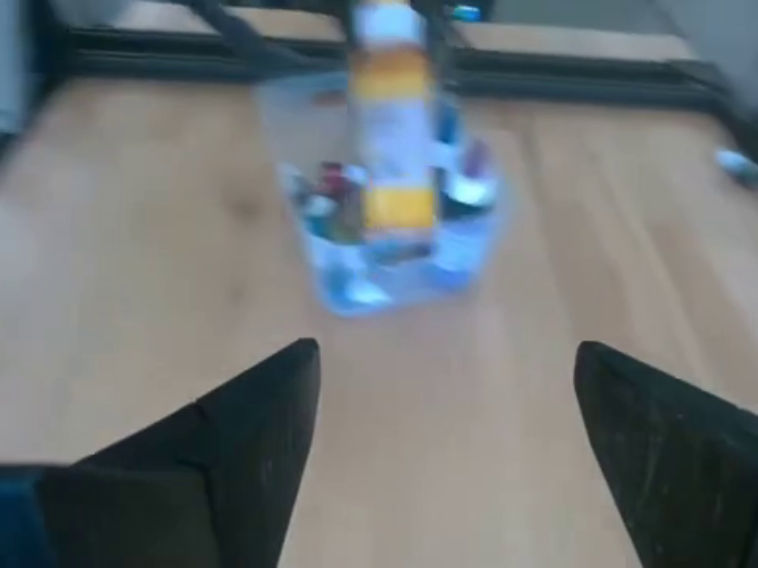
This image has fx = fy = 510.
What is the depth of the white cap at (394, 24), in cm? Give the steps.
Actual span ≈ 2.9 cm
Opposite edges: (355, 27), (423, 23)
Span in pixels = √((423 - 355)² + (27 - 23)²) = 68 px
Depth = focal length · actual span / span in pixels = 510 · 2.9 / 68 = 21.8 cm
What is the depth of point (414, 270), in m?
0.36
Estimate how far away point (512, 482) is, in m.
0.30
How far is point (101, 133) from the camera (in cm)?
48.3
